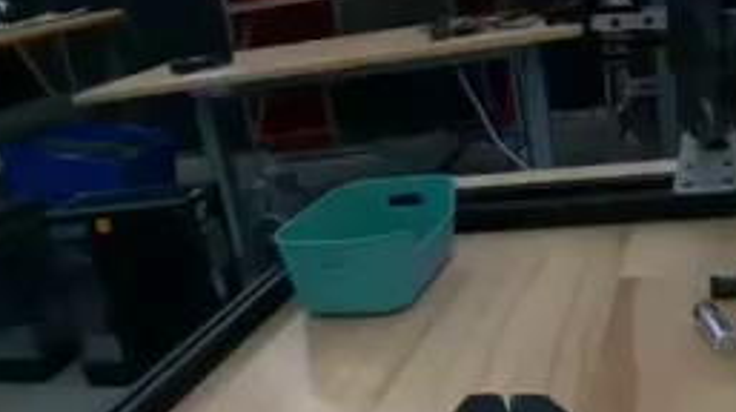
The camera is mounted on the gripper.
Input: The surface at (637, 198) and the surface at (133, 376): distance (centimetres)? Format: JSON
Output: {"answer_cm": 224}
Input: Figure out the depth difference between the surface at (133, 376) and the closer surface at (637, 198)
I need it in centimetres. Format: JSON
Output: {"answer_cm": 199}
Input: Depth estimate for the surface at (141, 387), please. I need it in centimetres. Format: JSON
Output: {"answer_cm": 56}
